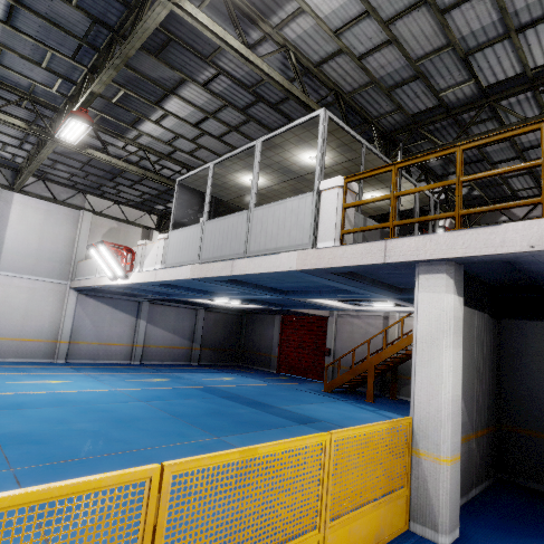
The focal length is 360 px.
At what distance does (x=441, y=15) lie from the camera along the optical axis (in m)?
7.36

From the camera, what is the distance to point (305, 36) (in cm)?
822

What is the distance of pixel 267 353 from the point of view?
24.3 m

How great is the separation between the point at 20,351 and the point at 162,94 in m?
14.0

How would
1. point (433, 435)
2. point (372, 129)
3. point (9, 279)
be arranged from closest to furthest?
point (433, 435), point (372, 129), point (9, 279)

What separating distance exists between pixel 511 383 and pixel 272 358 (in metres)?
17.1

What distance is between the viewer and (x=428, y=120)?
1070 centimetres

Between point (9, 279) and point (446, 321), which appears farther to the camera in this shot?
point (9, 279)

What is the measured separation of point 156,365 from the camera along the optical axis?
20.6 meters

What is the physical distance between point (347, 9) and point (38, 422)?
11127mm

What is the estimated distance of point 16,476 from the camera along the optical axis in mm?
5243

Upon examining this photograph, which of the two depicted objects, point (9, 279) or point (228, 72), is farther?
point (9, 279)

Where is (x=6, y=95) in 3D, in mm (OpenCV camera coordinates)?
(-8531, -5641, 11430)

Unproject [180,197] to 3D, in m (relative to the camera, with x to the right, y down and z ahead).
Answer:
(-4.89, -3.96, 19.05)

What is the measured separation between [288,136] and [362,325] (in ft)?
43.9

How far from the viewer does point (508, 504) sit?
20.2ft

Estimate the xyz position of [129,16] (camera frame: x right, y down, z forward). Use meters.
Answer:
(-3.12, -5.57, 7.87)

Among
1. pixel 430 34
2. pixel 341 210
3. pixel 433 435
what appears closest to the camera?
pixel 433 435

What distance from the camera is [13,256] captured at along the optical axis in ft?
55.4

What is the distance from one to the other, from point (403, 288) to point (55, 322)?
55.7 feet

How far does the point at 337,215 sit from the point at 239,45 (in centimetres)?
403

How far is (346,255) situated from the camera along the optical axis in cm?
635
